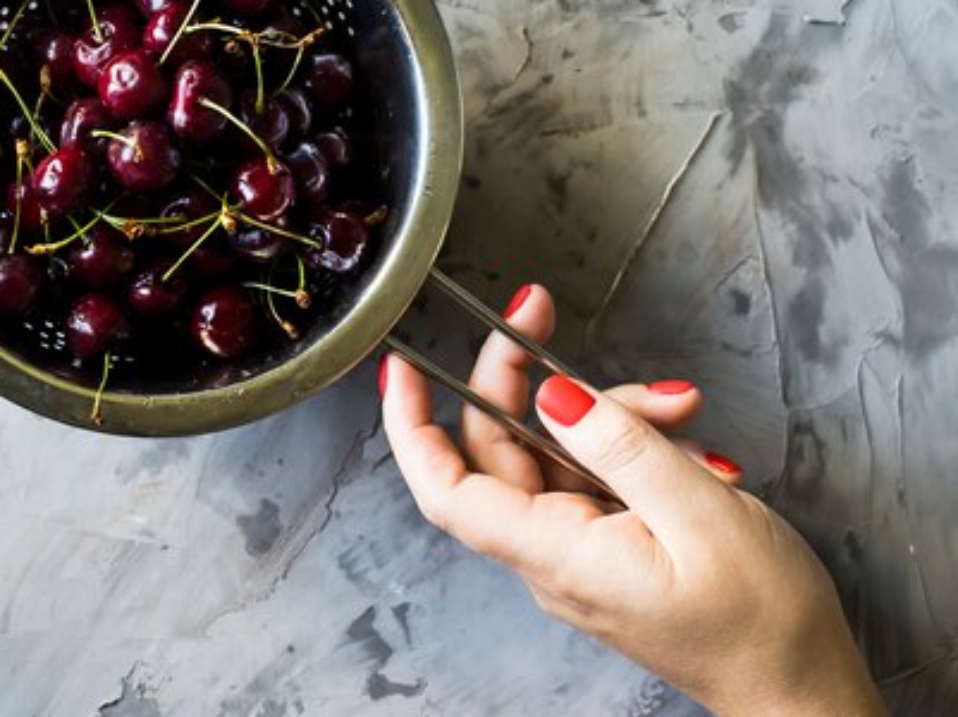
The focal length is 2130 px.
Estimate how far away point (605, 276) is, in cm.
77.5
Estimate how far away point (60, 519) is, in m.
0.762
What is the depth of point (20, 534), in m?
0.762
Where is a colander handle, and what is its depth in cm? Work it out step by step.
Position in the image: (481, 400)
Edge pixels: (428, 273), (619, 503)
Apparent size = √((619 - 428)² + (503 - 273)²) = 299 px
Real size ≈ 10.0 cm
Depth = focal length · real size / apparent size = 2130 · 10.0 / 299 = 71.2 cm
